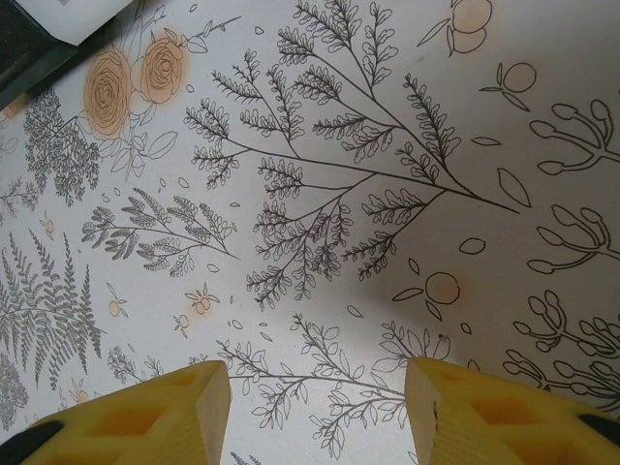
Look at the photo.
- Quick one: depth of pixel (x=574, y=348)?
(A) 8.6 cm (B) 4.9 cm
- A
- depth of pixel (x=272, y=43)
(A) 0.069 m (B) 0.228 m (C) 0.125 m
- C
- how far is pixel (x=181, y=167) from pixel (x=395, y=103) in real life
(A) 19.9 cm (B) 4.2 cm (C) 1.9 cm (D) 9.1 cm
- D
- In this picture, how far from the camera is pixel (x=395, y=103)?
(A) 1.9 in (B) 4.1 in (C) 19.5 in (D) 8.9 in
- B
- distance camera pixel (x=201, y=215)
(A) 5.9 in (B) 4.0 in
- A
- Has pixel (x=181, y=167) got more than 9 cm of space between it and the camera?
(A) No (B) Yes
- B
